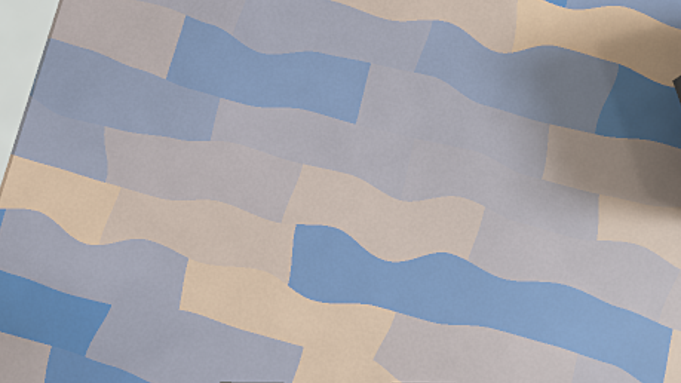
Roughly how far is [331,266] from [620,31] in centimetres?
10.0

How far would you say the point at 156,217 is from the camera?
0.187 m

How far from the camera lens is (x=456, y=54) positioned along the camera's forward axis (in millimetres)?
192

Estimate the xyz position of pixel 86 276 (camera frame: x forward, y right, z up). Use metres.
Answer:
(0.185, -0.066, -0.022)

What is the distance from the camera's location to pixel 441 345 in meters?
0.182

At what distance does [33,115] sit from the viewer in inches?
7.50

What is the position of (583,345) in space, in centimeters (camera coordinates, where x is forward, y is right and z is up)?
(18.2, 6.2, -3.9)

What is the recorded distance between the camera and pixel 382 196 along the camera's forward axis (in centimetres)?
18.7

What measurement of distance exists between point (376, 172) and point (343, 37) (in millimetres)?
38

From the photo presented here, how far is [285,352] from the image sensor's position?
182 millimetres

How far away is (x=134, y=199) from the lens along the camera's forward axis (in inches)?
7.37

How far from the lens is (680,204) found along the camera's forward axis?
18.6 centimetres

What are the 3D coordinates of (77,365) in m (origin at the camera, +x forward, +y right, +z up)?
(0.182, -0.067, -0.045)

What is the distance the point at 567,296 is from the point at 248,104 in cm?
9.7

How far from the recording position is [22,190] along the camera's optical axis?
188 millimetres
